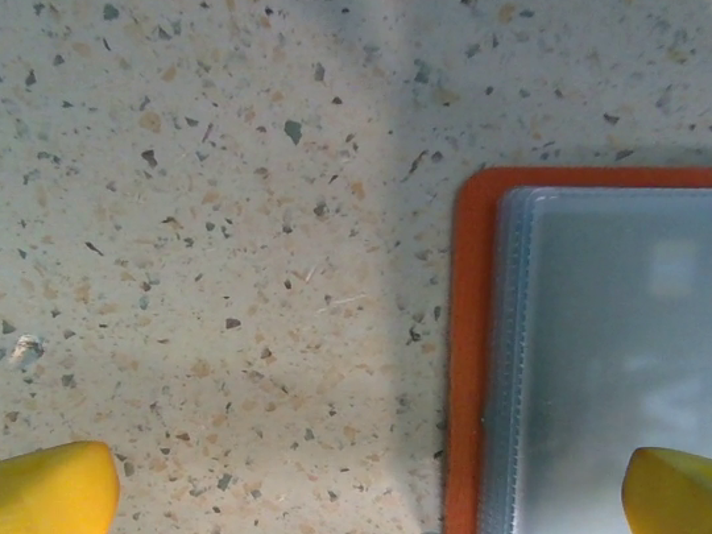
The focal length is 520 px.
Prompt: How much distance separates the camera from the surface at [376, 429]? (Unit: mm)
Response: about 109 mm

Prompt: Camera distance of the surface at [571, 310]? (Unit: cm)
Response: about 9.7 cm

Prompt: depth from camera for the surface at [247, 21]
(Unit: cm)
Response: about 9.7 cm

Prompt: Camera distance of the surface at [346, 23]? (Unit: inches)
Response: about 3.9 in

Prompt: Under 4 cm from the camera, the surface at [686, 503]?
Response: no

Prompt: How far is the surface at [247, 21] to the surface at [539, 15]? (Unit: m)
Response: about 0.056 m

